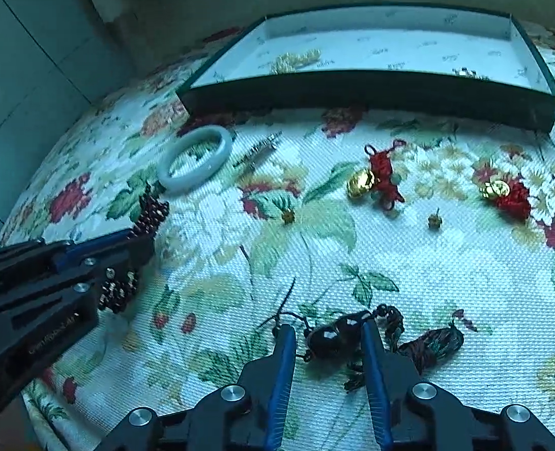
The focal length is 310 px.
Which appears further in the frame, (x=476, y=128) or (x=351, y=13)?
(x=351, y=13)

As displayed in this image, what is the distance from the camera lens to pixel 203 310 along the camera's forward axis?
167 millimetres

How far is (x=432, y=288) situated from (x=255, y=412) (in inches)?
4.00

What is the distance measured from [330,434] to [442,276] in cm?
9.0

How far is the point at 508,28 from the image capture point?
0.24m

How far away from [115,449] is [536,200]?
219mm

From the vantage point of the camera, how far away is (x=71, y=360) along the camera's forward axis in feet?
0.60

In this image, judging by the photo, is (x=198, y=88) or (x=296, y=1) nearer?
(x=198, y=88)

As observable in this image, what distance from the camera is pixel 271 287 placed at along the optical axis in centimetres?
16.1

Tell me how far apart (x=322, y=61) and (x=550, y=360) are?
0.32m

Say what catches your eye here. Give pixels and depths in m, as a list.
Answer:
- tray (366, 91): 0.211 m
- brown tassel (431, 340): 0.111 m
- glossy dark gourd pendant (332, 340): 0.121 m

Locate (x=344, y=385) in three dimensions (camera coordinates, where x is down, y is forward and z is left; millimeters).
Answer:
(68, 118, -27)

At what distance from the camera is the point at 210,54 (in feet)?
1.64

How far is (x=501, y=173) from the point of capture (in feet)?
0.50

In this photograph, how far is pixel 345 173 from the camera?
7.53 inches

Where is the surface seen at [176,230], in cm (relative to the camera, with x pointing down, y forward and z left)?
(0.2, 21.3, 7.2)

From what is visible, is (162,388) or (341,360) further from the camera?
(162,388)

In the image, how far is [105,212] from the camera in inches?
10.53
